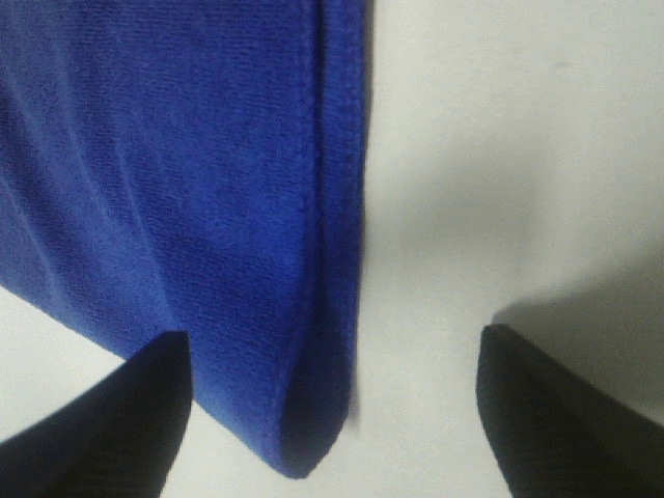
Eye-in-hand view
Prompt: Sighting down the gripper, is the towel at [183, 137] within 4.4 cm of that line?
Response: no

